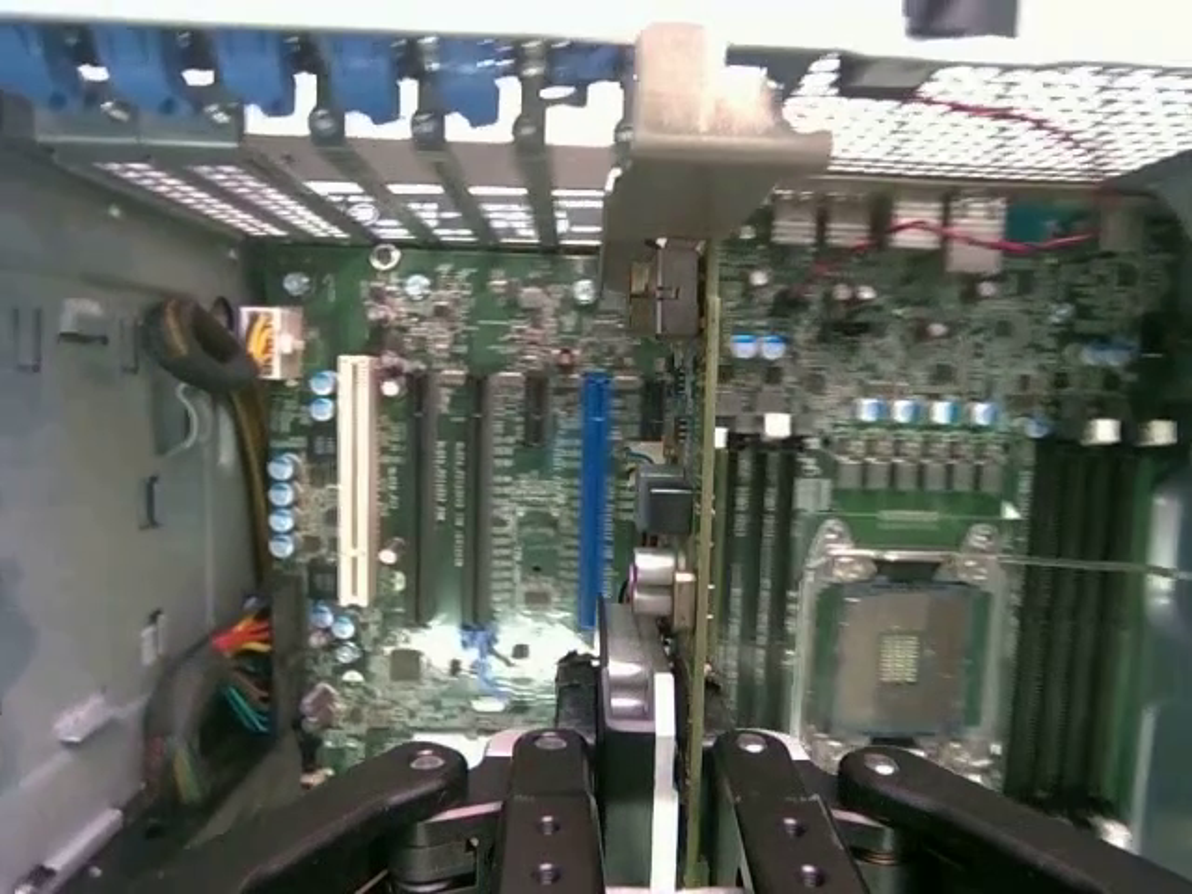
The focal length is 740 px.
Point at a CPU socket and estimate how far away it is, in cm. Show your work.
Position in the image: (902, 656)
Opposite edges: (798, 640), (1006, 653)
Size in pixels = √((1006 - 798)² + (653 - 640)²) = 208 px
Actual size ≈ 7.9 cm
Distance = focal length · actual size / size in pixels = 740 · 7.9 / 208 = 28.1 cm
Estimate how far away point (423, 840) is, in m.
0.09
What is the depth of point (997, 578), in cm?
26.8
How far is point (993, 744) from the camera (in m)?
0.27
